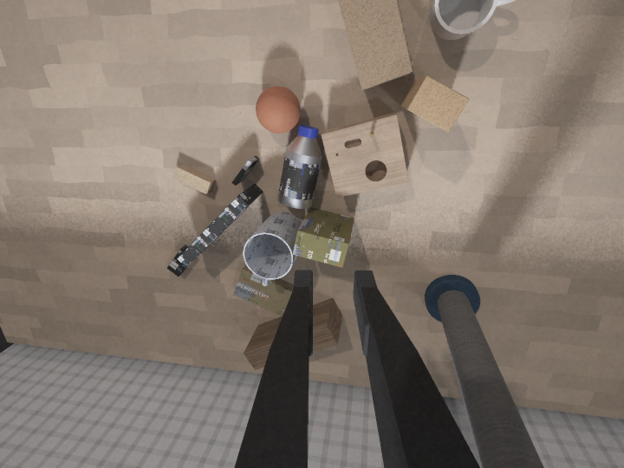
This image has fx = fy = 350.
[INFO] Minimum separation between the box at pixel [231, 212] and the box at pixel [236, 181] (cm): 1.7 cm
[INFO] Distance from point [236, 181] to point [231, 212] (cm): 5.8 cm
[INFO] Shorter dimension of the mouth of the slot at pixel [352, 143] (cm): 1.1 cm
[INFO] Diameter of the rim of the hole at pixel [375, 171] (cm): 3.1 cm
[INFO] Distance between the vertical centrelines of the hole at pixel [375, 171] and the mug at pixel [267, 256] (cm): 20.3 cm
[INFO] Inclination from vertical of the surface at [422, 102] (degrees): 90°
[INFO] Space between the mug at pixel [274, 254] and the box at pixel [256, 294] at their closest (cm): 2.6 cm
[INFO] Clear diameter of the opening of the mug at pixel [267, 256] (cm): 7.6 cm
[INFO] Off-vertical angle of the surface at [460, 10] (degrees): 90°
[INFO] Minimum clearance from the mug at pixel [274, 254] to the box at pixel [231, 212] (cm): 3.8 cm
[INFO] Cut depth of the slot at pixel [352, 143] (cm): 0.9 cm
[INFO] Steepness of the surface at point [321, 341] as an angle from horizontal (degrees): 0°
